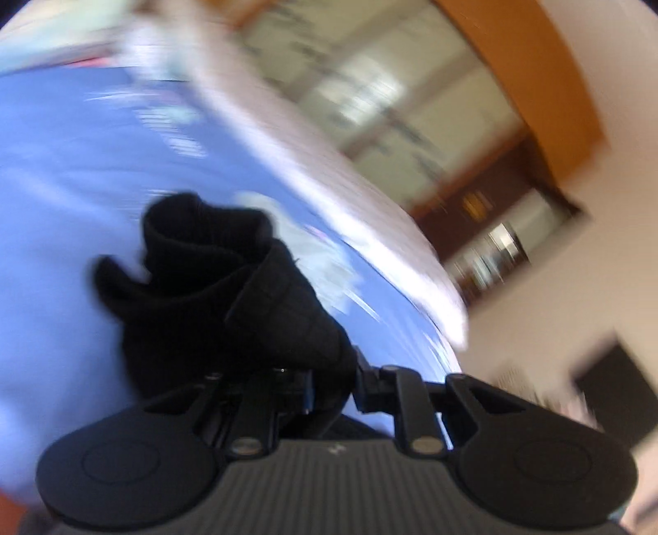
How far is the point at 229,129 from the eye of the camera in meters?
0.786

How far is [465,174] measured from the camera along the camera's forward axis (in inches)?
84.15

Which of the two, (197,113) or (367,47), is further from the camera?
(367,47)

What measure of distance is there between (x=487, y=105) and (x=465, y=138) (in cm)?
32.4

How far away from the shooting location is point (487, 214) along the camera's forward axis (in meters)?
2.405

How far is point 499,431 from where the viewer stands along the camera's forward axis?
0.060 metres

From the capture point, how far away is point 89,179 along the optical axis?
29.8 cm

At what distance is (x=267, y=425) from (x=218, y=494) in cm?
2.6

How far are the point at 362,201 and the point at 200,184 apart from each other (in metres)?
0.823

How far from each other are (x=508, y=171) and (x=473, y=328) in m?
1.336

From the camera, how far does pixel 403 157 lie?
204.1 centimetres

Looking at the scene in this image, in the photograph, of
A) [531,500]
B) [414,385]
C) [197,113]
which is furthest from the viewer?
[197,113]

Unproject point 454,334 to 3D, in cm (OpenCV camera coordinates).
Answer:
(48.8, 20.2, 120.7)

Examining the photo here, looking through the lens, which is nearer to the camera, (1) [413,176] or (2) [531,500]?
(2) [531,500]

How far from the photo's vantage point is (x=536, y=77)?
5.067ft

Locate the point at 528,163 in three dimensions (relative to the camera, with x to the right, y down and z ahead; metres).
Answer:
(1.636, -1.028, 2.131)

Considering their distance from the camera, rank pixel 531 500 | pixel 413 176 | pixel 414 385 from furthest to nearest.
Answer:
pixel 413 176 > pixel 414 385 > pixel 531 500

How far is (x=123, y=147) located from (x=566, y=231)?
287.1cm

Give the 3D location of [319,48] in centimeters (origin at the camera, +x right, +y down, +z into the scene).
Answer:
(-9.8, -151.7, 158.1)

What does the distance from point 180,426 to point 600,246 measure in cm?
272.6

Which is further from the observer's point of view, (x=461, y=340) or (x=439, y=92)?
(x=439, y=92)

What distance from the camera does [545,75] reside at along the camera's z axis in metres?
1.520

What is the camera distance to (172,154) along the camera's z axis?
1.654 ft
